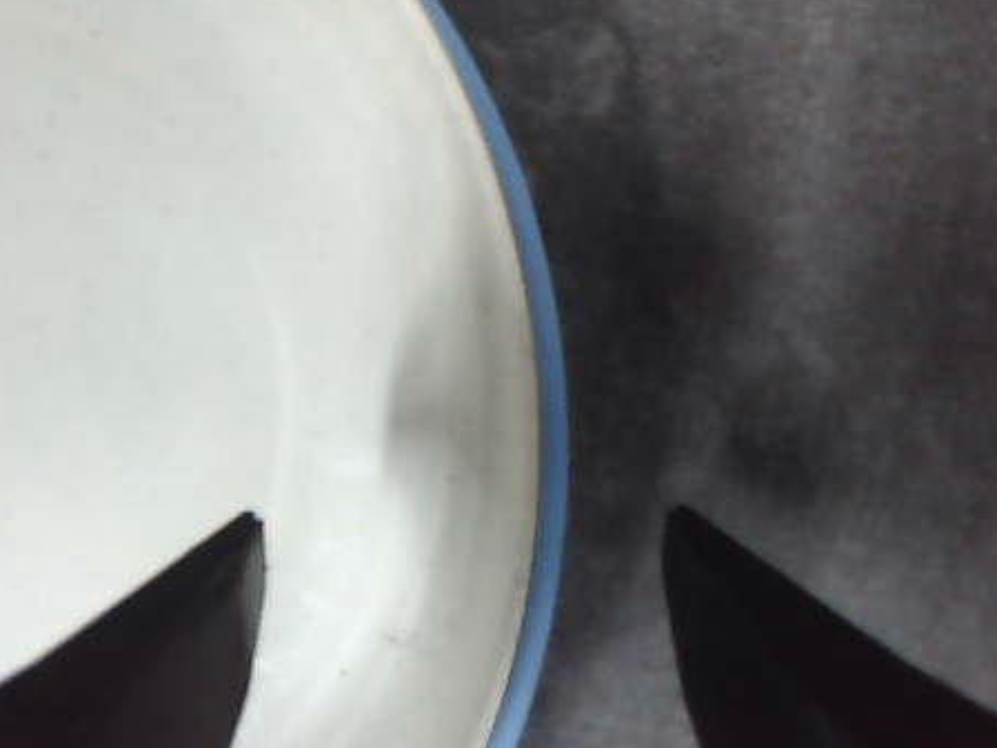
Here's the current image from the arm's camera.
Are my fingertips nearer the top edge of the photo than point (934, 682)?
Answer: Yes.
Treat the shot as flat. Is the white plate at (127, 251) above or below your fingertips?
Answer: Above.
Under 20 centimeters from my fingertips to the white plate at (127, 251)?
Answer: Yes.
